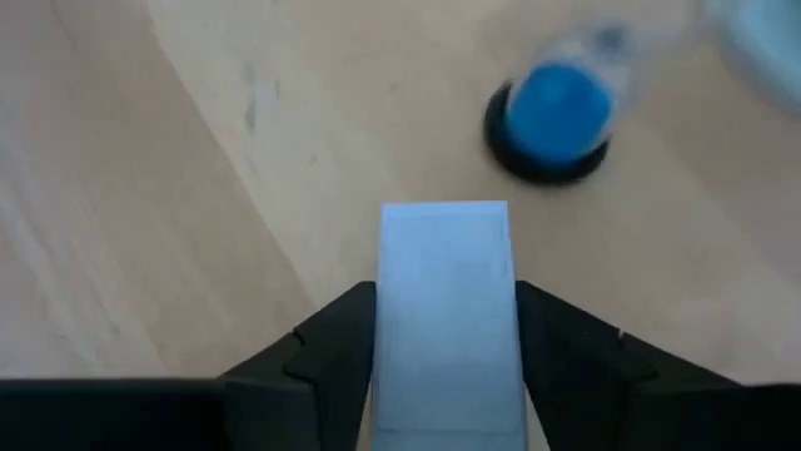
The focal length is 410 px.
Q: Trimming the image upward from its lower edge, which of the blue-sand hourglass near (548, 115) or the small white block near (446, 312) is the last to be trimmed off?
Options: the blue-sand hourglass | the small white block
A: the blue-sand hourglass
Q: Does dragging the blue-sand hourglass near (548, 115) rightward take it away from the middle of the image?
Options: no | yes
A: yes
